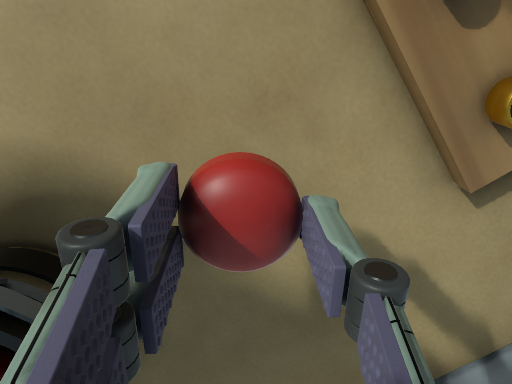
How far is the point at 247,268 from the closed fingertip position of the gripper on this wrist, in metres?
0.020

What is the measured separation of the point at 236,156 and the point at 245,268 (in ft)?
0.143

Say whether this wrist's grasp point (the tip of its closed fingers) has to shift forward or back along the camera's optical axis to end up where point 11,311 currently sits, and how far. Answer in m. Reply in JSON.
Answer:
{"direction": "forward", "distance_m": 0.019}

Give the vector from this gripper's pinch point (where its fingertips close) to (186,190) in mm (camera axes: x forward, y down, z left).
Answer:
(6, -17, 20)

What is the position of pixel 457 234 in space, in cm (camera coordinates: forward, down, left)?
(24.6, 2.8, -13.2)

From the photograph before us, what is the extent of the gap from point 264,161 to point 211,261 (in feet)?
0.142

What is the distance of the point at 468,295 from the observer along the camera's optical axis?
26.7 cm

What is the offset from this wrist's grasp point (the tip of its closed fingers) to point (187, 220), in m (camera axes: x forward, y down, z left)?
(0.006, -0.006, 0.020)

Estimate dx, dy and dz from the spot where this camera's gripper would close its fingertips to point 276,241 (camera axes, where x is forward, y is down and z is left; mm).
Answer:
(8, 2, -13)

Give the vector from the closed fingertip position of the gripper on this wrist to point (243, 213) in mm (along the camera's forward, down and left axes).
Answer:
(1, -9, -1)

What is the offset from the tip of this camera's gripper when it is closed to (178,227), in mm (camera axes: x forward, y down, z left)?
(15, -3, 25)

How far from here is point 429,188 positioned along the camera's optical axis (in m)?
0.232

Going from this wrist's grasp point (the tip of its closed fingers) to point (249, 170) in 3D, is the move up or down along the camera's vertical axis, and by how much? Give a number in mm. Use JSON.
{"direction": "up", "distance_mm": 24}

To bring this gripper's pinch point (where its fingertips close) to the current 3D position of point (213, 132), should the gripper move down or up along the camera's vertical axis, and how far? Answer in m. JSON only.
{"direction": "up", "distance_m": 0.050}

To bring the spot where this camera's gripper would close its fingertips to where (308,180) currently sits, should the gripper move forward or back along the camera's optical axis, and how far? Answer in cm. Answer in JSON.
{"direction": "forward", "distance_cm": 9.5}

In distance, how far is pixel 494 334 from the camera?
0.926 ft

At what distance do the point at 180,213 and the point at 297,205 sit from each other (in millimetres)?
44

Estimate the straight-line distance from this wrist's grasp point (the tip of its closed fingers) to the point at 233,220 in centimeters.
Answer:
0.7

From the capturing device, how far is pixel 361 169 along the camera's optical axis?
0.225m

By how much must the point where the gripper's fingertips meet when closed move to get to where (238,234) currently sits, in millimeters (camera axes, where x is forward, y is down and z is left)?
(3, -1, 1)
